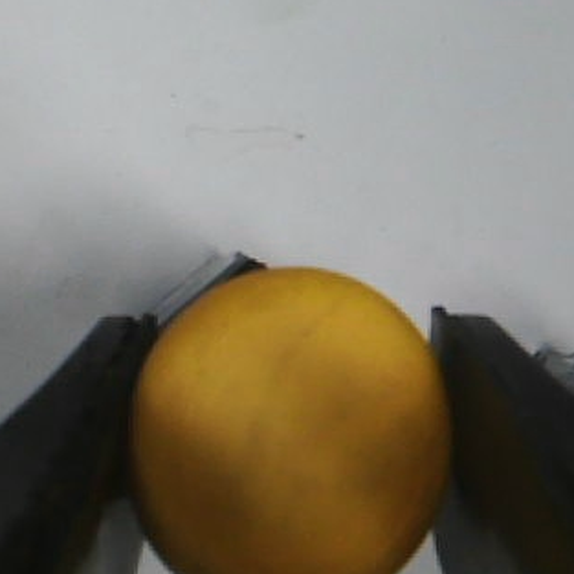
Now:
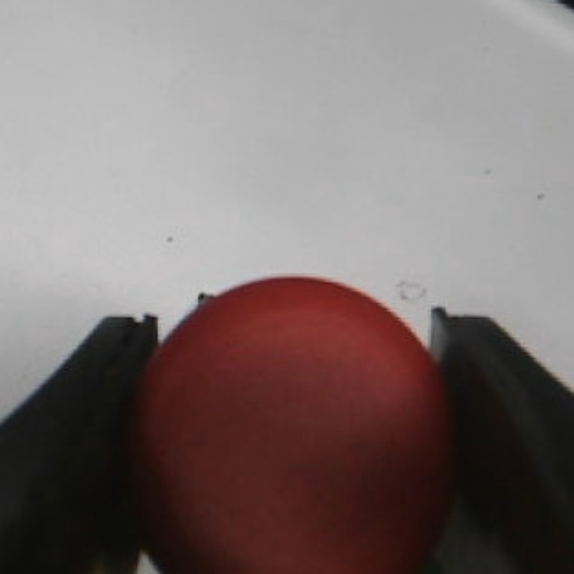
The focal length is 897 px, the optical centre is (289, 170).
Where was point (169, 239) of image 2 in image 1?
out of view
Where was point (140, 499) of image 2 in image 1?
on the gripper
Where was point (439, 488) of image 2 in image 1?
on the gripper
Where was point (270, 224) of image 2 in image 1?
out of view
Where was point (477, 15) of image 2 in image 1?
out of view
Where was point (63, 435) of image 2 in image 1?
on the gripper
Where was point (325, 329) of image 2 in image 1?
moved
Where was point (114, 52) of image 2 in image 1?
out of view
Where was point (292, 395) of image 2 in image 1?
moved
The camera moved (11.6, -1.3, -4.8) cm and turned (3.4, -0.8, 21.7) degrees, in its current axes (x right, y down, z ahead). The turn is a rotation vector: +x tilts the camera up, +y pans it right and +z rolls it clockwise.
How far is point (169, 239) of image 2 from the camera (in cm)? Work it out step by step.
Match in image 1: out of view, so can't triangulate
Depth by eye ≈ 25.4 cm
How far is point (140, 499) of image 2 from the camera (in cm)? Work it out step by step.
Match in image 1: it moves with the camera, so can't triangulate
Depth by eye ≈ 10.0 cm
